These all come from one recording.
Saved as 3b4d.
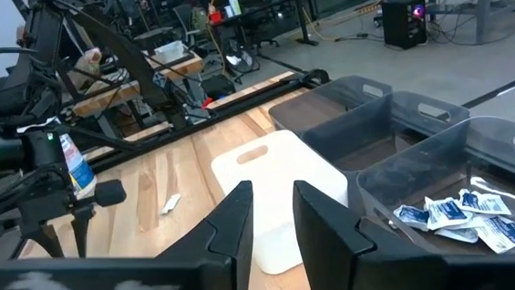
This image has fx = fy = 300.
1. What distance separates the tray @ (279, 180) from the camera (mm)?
about 462 millimeters
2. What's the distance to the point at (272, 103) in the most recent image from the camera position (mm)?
about 818 millimeters
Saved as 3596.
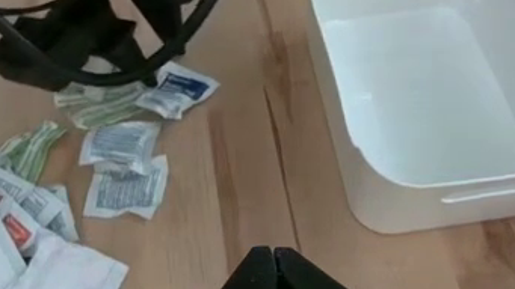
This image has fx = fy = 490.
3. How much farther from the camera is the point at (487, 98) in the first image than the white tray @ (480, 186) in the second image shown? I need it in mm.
1795 millimeters
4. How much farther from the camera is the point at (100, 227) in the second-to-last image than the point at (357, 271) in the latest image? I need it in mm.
254 millimeters
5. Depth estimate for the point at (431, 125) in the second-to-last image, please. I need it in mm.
about 449 millimeters
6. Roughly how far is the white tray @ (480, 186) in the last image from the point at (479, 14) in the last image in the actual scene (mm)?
about 187 millimeters
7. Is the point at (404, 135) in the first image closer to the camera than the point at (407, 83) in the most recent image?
no
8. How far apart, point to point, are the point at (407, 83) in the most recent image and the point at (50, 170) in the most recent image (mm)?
about 258 millimeters
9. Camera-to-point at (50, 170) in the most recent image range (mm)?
about 332 millimeters
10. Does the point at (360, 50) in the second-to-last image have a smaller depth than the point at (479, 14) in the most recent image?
no
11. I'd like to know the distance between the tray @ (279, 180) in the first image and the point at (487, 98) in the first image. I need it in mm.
about 2225 millimeters
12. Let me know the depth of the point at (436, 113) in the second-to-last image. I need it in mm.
about 434 millimeters
